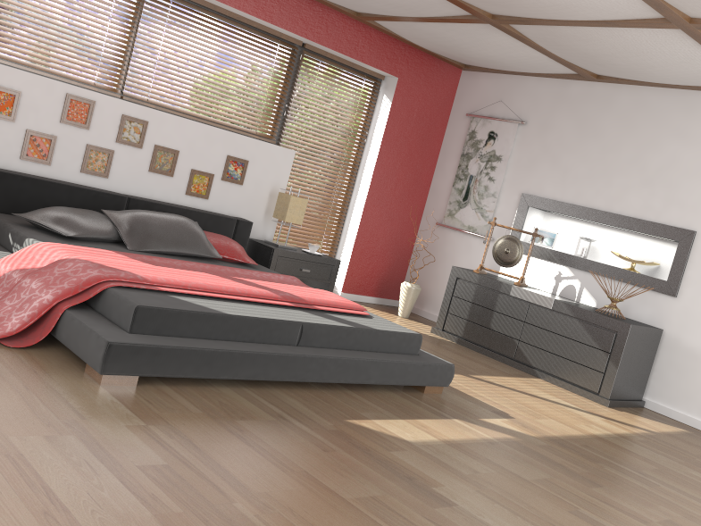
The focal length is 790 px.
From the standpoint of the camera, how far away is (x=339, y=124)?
7.14 meters

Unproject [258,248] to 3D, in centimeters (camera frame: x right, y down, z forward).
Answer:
(-72, -11, 623)

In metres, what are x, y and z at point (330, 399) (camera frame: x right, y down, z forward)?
(-0.10, 0.67, 3.86)

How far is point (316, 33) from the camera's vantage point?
21.3ft

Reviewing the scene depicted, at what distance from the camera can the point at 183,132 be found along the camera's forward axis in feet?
19.1

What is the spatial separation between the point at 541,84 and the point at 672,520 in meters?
4.53

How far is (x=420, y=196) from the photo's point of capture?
25.5 ft

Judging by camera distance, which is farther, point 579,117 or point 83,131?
point 579,117

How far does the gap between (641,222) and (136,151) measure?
3.86m

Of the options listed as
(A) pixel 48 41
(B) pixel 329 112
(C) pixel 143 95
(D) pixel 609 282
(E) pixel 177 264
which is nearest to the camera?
(E) pixel 177 264

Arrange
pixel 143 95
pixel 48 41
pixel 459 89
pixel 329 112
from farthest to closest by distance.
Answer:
pixel 459 89, pixel 329 112, pixel 143 95, pixel 48 41

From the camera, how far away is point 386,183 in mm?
7432

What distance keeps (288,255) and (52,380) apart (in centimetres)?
322

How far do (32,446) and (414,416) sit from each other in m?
2.02

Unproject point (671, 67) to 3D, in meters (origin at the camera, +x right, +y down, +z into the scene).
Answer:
(2.11, -1.29, 5.21)

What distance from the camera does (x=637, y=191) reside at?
624 cm

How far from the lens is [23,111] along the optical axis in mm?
5062

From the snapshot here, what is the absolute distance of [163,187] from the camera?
5834 millimetres

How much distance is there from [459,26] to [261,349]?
323 centimetres

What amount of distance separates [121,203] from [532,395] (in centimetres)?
308

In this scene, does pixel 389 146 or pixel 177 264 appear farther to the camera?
pixel 389 146

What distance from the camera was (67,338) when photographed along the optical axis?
11.1 ft

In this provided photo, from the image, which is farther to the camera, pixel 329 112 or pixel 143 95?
pixel 329 112
